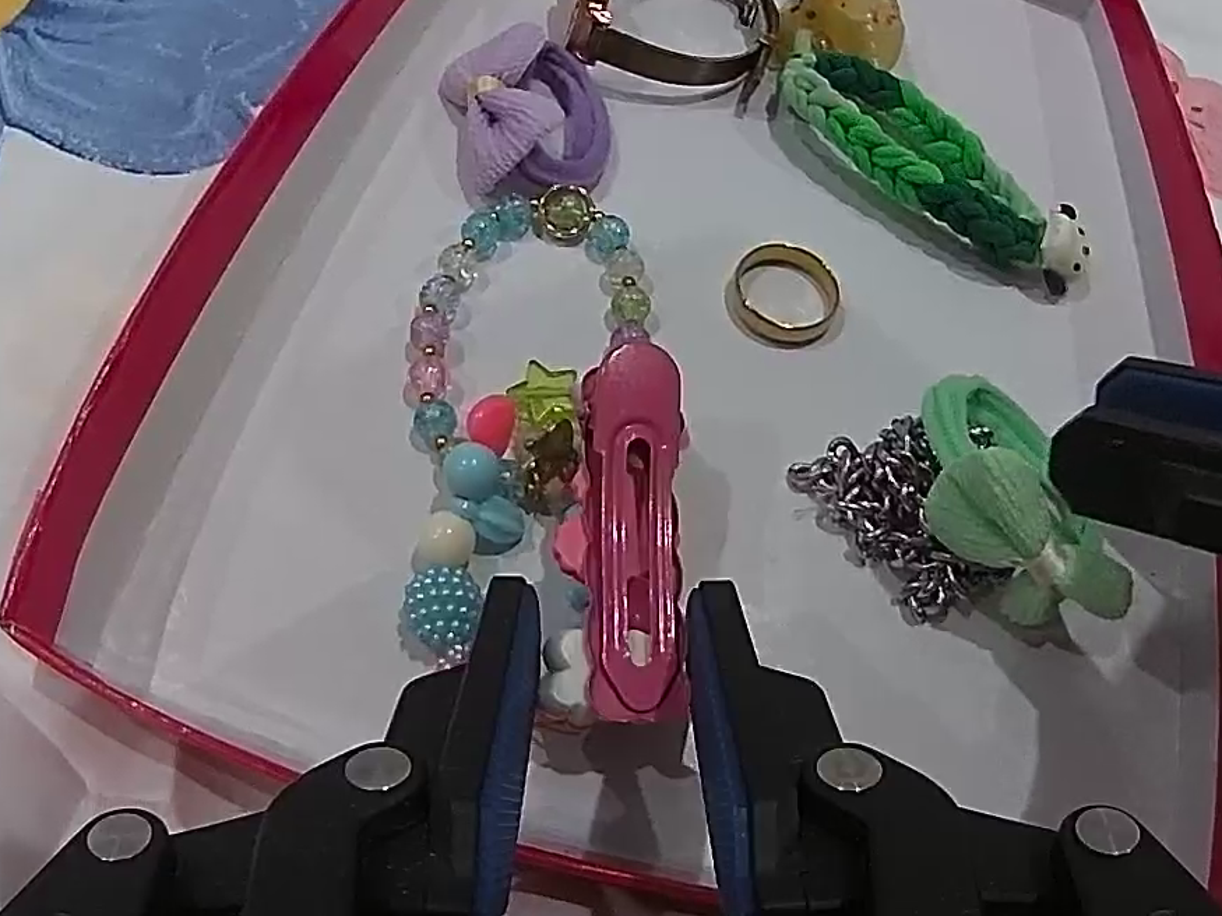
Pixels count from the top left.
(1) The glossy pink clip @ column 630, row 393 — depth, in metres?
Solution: Depth: 0.133 m.
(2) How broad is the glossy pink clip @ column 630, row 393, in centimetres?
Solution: roughly 1.3 cm
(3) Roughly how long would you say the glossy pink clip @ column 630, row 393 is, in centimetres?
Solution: It's about 5.7 cm long.
